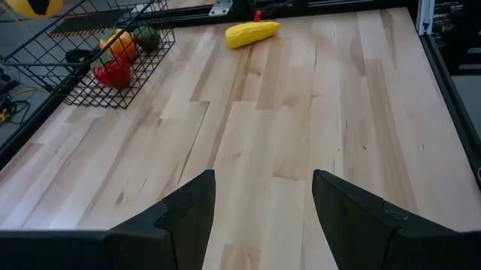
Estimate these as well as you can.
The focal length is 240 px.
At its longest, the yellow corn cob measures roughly 120 millimetres.
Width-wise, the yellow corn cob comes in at 40 millimetres.
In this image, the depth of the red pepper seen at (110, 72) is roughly 485 millimetres.
